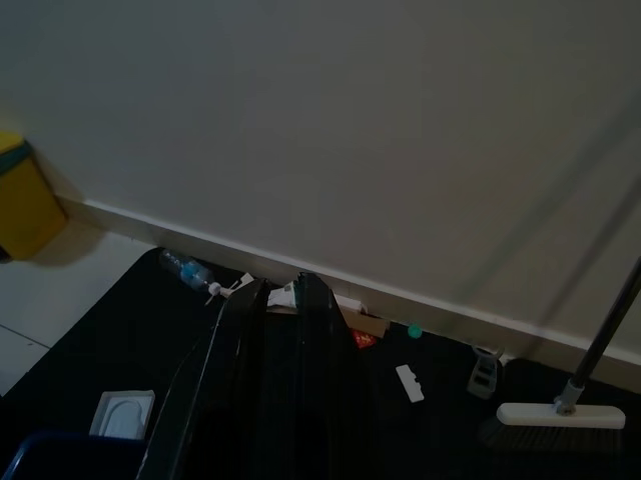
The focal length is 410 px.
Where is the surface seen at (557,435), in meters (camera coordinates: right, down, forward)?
(0.424, 0.360, 0.719)

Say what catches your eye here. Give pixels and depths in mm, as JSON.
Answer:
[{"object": "broom", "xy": [561, 410], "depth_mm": 699}]

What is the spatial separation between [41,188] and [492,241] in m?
1.20

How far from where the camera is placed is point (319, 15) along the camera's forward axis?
58.1cm

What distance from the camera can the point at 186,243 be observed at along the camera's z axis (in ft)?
3.59

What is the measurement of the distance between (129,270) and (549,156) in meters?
1.03

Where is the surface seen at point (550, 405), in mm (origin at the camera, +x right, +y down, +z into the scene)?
(410, 305, 716)

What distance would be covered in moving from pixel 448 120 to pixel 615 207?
0.28 m

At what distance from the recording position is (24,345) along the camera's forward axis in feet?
3.18

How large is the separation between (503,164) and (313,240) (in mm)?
428

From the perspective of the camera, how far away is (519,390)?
0.83m

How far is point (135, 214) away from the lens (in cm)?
112.0

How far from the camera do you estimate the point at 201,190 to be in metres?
0.94

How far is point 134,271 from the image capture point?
110.3cm

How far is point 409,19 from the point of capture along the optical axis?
542mm

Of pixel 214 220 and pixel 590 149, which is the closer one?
pixel 590 149

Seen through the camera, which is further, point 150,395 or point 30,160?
point 30,160

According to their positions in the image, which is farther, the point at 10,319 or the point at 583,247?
the point at 10,319
